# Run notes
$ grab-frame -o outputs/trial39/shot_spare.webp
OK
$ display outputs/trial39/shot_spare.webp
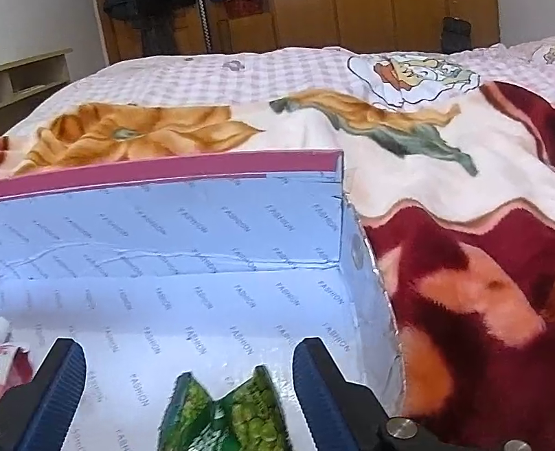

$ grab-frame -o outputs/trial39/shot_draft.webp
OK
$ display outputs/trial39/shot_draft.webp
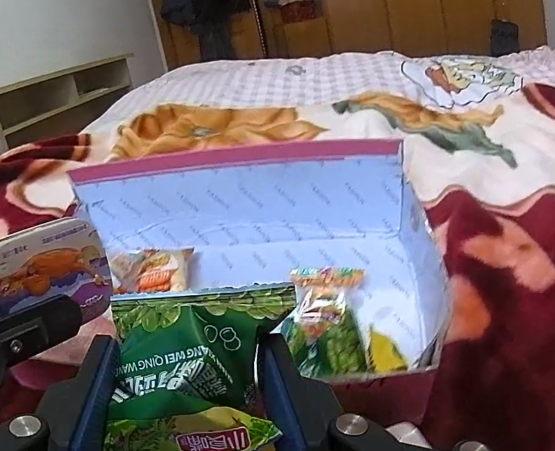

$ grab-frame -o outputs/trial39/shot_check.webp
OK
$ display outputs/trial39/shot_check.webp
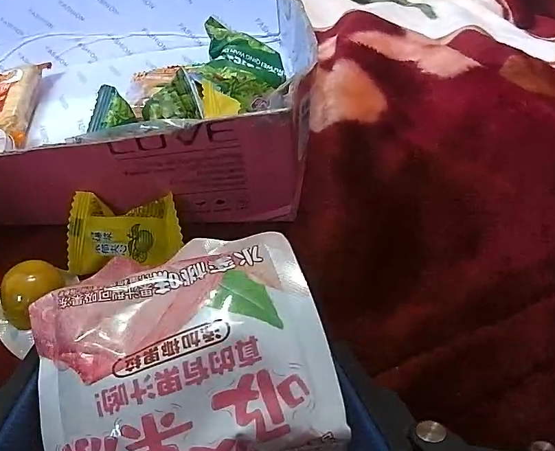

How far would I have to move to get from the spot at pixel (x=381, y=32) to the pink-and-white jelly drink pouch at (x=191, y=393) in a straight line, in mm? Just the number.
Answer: 238
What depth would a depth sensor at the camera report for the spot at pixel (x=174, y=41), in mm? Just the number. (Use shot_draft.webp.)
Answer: 3307
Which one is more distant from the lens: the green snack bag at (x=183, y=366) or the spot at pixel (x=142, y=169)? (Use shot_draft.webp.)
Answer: spot at pixel (x=142, y=169)
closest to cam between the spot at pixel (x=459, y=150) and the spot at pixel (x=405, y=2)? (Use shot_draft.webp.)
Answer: spot at pixel (x=459, y=150)
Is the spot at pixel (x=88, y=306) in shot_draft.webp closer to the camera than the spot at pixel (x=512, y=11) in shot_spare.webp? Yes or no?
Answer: Yes
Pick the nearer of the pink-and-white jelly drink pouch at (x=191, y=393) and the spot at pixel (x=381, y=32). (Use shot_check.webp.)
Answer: pink-and-white jelly drink pouch at (x=191, y=393)
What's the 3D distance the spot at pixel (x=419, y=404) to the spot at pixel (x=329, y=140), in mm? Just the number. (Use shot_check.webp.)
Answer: 119
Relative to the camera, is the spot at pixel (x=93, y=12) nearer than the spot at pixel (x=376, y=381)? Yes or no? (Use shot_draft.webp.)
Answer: No
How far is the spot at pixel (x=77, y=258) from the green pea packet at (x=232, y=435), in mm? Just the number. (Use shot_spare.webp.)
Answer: 188
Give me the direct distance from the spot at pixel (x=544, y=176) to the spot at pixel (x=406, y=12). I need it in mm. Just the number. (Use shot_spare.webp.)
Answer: 2525
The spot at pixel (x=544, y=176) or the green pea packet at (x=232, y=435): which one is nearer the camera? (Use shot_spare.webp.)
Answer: green pea packet at (x=232, y=435)
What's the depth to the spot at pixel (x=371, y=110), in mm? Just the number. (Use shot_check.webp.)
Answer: 192
